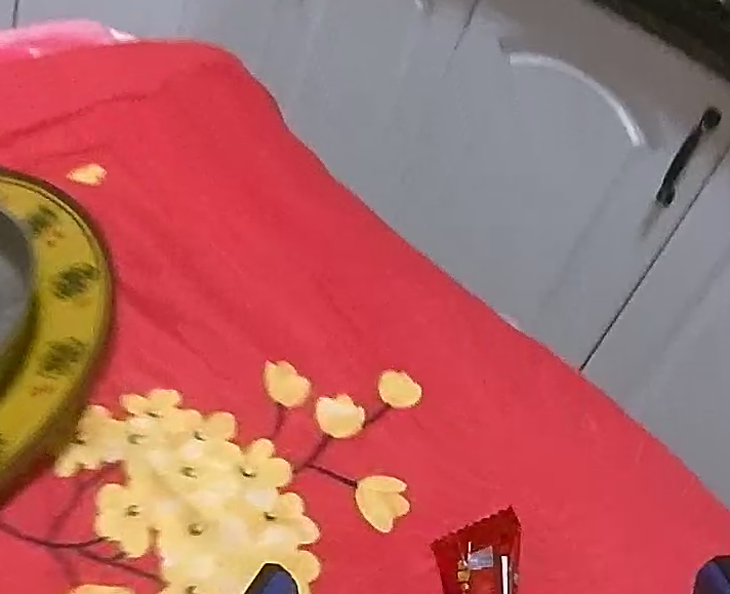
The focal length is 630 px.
the spot at pixel (104, 105) observed depth: 32.6 cm
the spot at pixel (675, 572) observed depth: 19.4 cm
the spot at pixel (285, 554) observed depth: 16.8 cm
the spot at pixel (3, 141) observed depth: 28.1 cm
